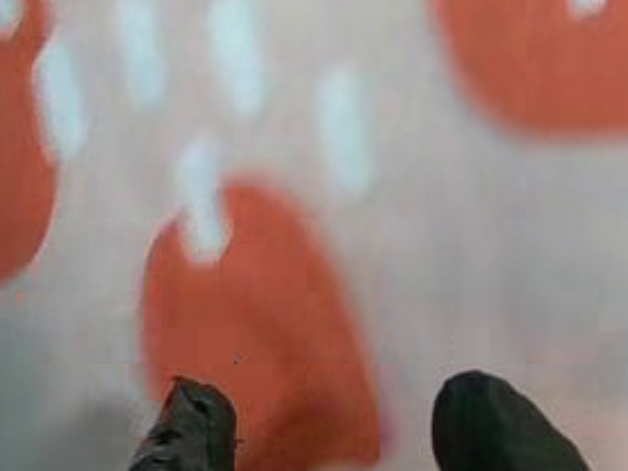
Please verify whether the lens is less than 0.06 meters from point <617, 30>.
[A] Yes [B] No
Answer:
B
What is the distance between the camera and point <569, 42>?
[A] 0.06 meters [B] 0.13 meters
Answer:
B
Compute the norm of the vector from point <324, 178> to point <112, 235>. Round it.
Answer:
0.03 meters
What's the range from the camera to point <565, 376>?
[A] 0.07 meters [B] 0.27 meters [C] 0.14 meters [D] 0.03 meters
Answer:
C
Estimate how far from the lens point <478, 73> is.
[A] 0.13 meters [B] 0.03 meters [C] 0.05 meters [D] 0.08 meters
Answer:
A
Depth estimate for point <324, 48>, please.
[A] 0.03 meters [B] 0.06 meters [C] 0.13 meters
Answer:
C
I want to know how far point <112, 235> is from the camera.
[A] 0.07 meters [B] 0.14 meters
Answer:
B
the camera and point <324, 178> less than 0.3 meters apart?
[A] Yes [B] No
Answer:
A
